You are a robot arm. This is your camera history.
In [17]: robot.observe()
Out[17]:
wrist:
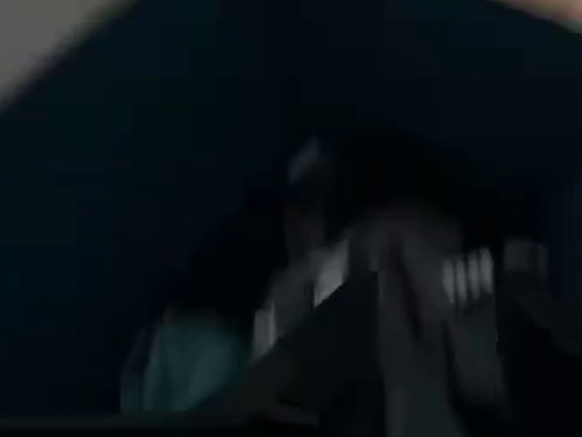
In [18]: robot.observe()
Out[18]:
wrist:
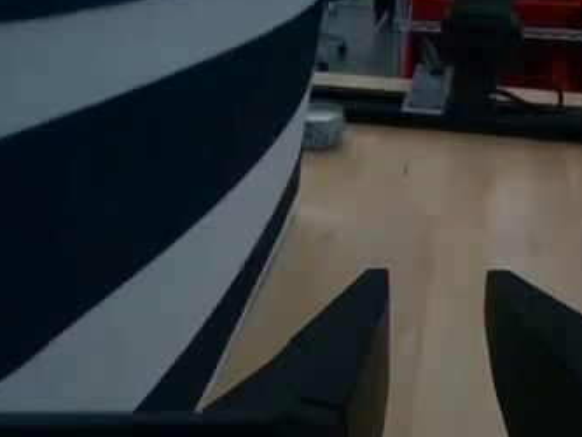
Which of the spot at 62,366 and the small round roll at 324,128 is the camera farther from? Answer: the small round roll at 324,128
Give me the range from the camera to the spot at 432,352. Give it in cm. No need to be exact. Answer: 36 centimetres
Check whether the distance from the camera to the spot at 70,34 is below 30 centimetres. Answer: yes
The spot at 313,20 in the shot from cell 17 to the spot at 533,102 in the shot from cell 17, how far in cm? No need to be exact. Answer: 16 centimetres
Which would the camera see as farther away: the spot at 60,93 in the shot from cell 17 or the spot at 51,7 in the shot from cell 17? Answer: the spot at 51,7 in the shot from cell 17
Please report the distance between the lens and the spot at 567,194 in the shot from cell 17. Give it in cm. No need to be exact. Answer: 35 centimetres
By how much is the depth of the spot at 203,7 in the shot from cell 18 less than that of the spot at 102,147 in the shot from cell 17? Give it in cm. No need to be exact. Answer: 14 centimetres
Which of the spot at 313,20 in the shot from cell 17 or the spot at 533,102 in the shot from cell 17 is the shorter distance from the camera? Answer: the spot at 533,102 in the shot from cell 17
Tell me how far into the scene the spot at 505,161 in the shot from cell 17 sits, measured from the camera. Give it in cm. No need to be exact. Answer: 37 centimetres
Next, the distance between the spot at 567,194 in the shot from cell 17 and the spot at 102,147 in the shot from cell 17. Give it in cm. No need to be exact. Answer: 29 centimetres
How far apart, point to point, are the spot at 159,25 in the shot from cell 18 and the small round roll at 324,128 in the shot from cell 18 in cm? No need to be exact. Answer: 47 centimetres
